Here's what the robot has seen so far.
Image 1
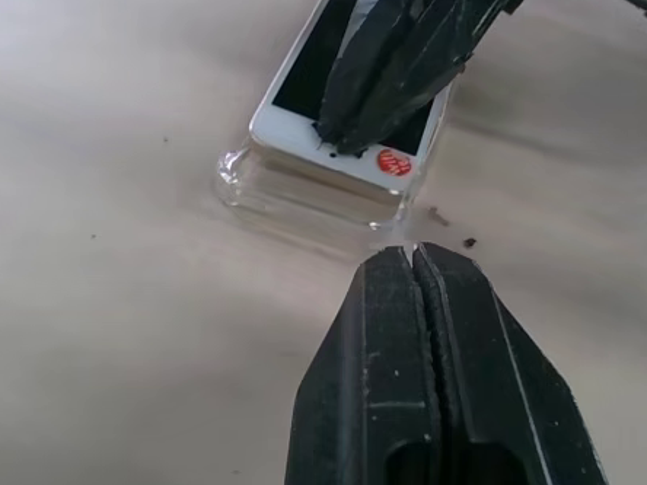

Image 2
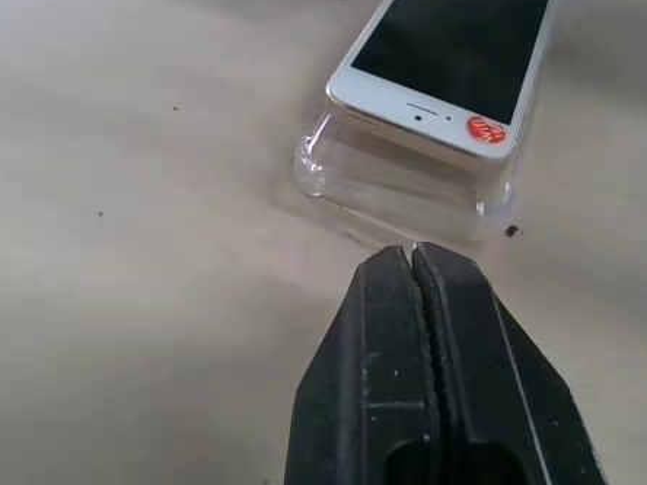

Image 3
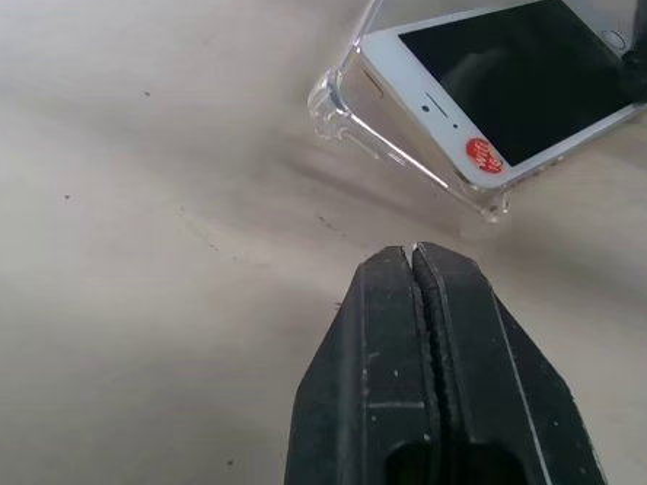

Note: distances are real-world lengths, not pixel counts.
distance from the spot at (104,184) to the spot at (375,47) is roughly 7.8 cm
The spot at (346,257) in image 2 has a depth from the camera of 13.2 cm.
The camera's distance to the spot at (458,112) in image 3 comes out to 15.3 cm.
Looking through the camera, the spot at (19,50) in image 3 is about 15.7 cm away.
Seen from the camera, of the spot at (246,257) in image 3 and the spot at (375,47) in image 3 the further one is the spot at (375,47) in image 3.
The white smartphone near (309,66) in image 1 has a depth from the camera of 17.8 cm.
